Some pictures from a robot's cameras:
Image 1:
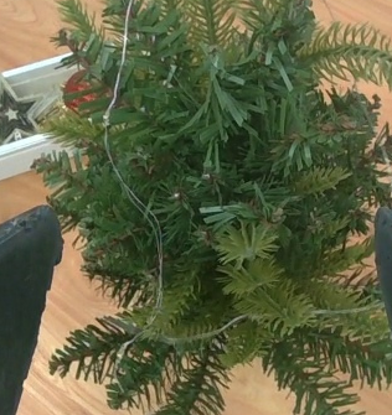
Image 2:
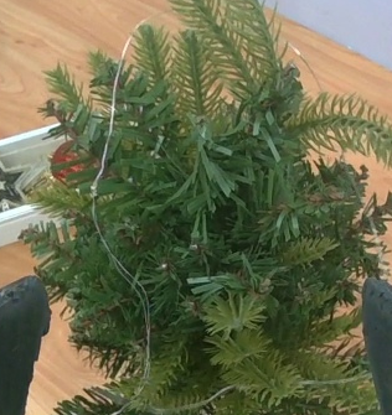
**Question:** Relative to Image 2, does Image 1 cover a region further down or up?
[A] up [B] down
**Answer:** [B] down

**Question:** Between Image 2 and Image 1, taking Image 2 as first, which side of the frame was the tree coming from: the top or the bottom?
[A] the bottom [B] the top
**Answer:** [A] the bottom

